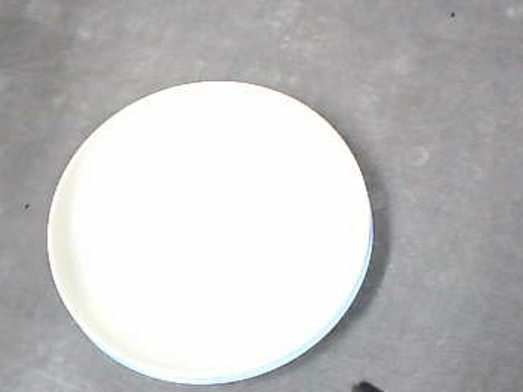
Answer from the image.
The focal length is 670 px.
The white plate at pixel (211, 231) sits four hundred forty-one millimetres from the camera.
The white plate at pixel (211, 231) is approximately two hundred ten millimetres in width.
